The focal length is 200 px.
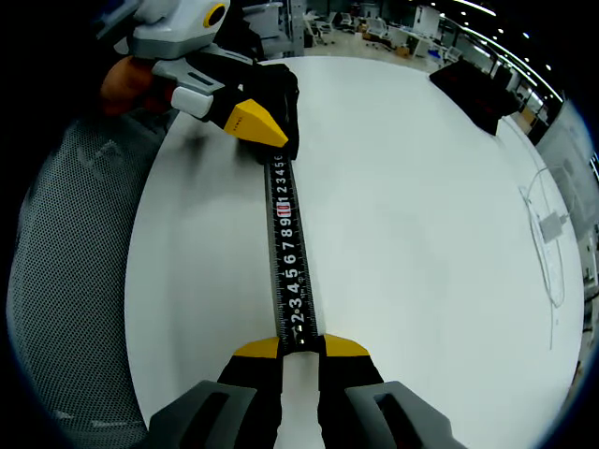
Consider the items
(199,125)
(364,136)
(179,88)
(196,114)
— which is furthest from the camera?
(199,125)

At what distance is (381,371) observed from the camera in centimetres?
11.6

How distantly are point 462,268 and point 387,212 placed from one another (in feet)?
0.32

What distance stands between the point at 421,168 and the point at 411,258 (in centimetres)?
10.9

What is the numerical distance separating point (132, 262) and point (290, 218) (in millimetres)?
178

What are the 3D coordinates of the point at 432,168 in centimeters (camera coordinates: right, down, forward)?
(15.3, -8.0, 18.3)

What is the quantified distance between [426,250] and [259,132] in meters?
0.17

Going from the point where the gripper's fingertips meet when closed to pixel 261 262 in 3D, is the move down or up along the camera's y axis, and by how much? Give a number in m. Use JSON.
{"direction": "up", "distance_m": 0.042}

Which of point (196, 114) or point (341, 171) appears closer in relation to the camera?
point (196, 114)

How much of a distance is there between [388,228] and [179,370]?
0.22 meters

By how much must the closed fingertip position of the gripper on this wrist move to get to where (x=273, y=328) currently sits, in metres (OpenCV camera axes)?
(-0.024, 0.005, 0.006)

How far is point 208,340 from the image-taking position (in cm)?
12.8

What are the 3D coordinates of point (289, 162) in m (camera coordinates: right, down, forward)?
(-0.010, -0.066, 0.165)

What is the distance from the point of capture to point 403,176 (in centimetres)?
17.8

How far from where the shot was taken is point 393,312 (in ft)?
0.43

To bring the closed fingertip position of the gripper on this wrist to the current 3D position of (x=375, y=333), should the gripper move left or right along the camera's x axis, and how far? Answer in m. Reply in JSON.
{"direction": "right", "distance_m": 0.051}

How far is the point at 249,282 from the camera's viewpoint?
0.14m

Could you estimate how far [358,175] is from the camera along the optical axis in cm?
17.9

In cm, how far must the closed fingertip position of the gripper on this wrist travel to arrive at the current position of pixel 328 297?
2.7

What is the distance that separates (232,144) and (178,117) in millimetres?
175

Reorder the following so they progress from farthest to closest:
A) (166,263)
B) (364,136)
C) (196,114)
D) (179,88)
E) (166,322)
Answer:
(364,136), (166,263), (166,322), (196,114), (179,88)

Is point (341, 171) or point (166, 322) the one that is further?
point (341, 171)

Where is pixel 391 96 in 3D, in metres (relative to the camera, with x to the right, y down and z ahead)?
(0.150, -0.233, 0.242)

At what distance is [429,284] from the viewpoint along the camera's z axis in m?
0.14

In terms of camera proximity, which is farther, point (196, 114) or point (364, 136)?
point (364, 136)

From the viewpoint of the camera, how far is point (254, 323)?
0.438 ft

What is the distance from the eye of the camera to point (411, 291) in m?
0.14
